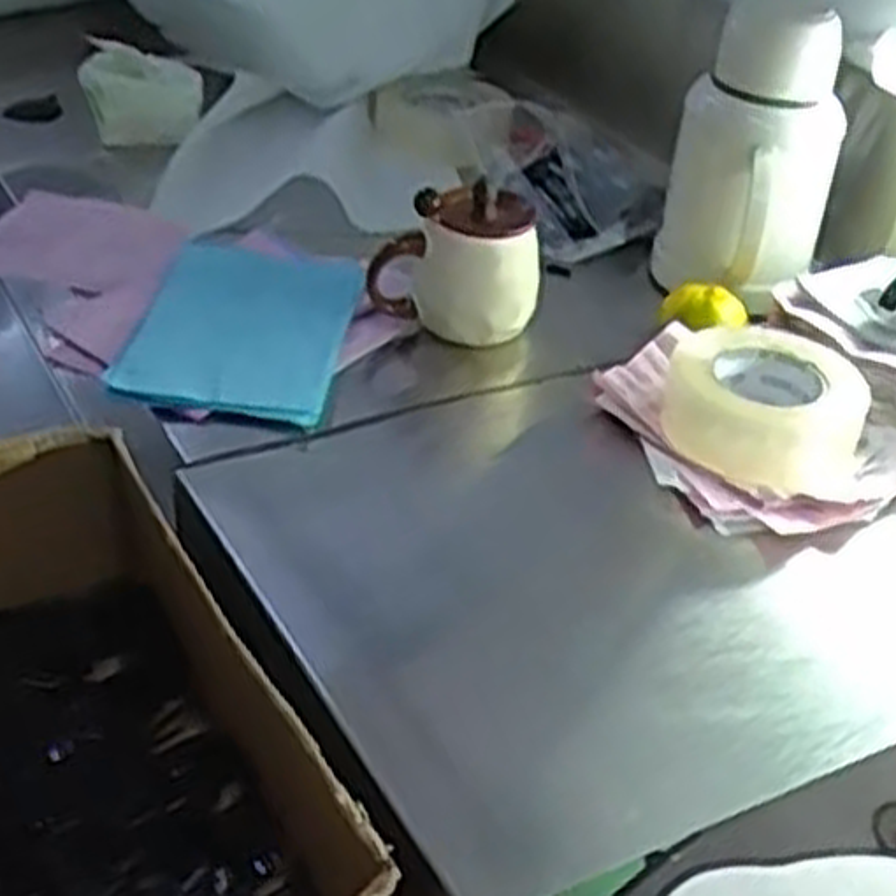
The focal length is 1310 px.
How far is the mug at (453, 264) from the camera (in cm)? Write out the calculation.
Edges: (366, 267), (542, 267)
Actual span ≈ 12.8 cm
Span in the image = 542 - 366 = 176 px
Distance from the camera = focal length * actual span / span in the image = 1310 * 12.8 / 176 = 95.3 cm
